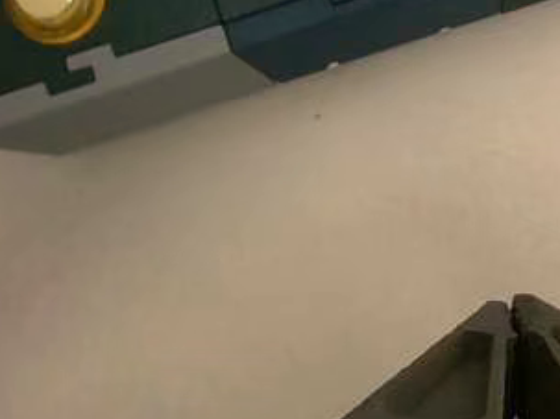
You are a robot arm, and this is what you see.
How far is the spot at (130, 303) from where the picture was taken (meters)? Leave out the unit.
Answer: 0.370
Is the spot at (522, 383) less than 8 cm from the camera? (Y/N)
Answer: N
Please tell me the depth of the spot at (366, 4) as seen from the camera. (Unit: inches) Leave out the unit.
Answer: 10.5
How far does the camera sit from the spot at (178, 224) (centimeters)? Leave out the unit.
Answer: 36.6
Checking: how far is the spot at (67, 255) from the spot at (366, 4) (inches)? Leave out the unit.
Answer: 7.3
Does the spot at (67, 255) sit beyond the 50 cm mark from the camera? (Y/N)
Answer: N
